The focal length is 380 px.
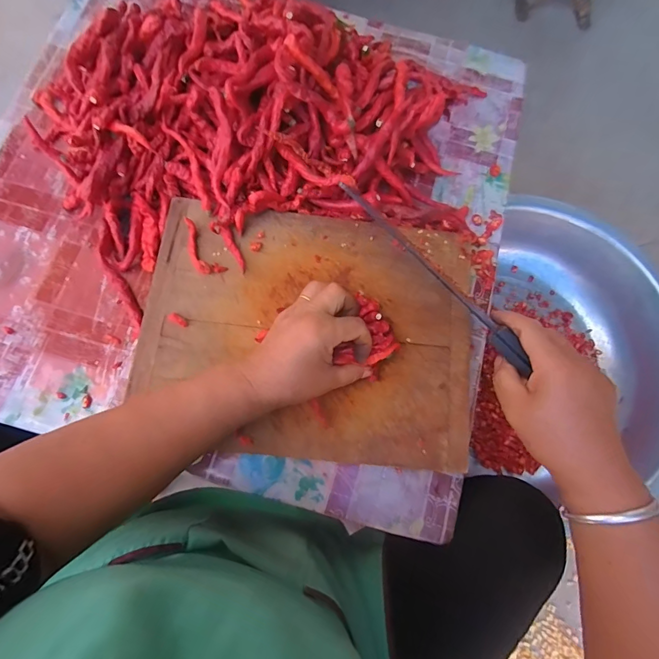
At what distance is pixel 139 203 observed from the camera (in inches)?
16.80

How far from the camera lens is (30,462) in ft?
0.80

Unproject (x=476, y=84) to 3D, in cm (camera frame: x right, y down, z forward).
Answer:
(20.0, -33.4, 52.5)

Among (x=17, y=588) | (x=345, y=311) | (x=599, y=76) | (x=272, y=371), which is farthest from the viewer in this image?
(x=599, y=76)

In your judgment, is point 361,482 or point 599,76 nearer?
point 361,482

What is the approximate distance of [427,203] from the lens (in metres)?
0.45

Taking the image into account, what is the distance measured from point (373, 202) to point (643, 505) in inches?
13.58

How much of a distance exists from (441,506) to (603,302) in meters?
0.73

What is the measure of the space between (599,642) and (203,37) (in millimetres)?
630

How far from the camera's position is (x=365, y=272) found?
0.42 metres

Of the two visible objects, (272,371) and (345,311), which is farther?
(345,311)

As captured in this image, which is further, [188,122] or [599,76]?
[599,76]

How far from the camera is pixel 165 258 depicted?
0.41 meters

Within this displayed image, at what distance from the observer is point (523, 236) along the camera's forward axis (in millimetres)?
882

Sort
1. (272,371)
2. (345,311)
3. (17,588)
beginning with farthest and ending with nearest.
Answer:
(345,311) > (272,371) > (17,588)

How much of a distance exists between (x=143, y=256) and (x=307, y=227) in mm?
186

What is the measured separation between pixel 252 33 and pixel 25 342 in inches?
16.20

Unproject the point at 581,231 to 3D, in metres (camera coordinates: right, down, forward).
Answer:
(0.540, -0.210, 0.825)

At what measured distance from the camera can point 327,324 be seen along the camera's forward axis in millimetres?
327

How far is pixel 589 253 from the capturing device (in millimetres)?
841

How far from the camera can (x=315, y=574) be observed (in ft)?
1.17

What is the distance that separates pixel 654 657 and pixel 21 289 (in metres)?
0.62

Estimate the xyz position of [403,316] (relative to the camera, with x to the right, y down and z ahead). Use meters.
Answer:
(0.079, -0.014, 0.412)
